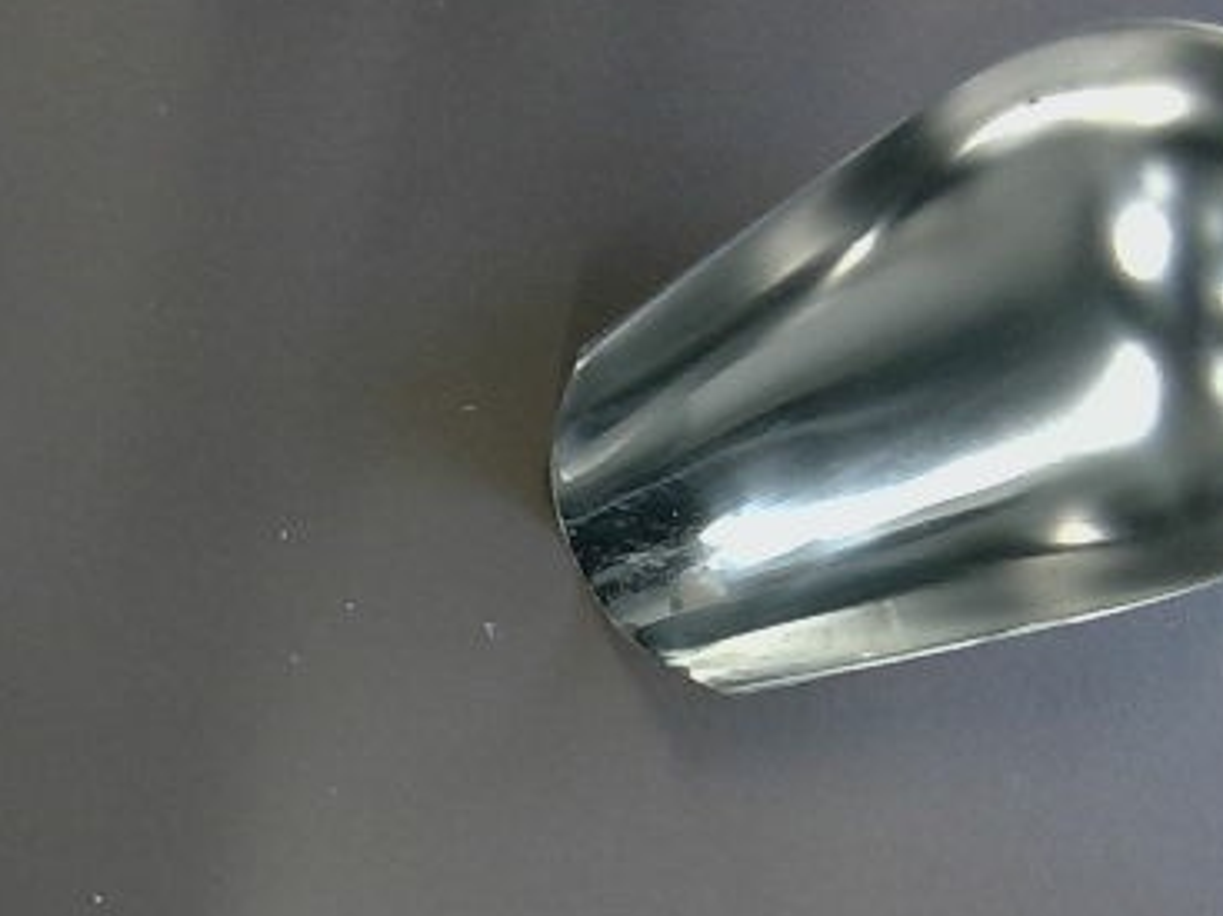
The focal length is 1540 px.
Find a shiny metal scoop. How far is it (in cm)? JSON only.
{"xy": [1064, 351], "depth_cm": 27.7}
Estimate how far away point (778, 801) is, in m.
0.304
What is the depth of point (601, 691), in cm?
30.2
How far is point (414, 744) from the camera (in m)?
0.301
